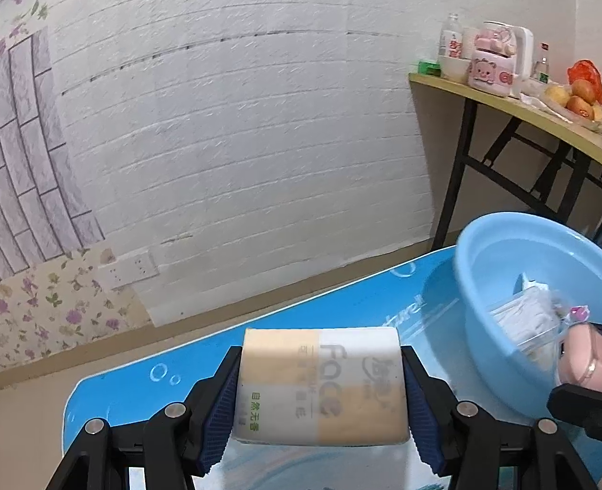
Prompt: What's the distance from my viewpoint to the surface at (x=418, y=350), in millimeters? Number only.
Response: 253

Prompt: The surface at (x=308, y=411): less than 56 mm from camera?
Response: no

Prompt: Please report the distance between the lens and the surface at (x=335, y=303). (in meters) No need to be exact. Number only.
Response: 0.31

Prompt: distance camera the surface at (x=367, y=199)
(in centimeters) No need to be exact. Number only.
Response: 92

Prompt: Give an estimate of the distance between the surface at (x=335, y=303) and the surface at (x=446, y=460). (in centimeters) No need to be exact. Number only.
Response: 26

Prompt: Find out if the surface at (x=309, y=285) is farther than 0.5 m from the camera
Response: yes

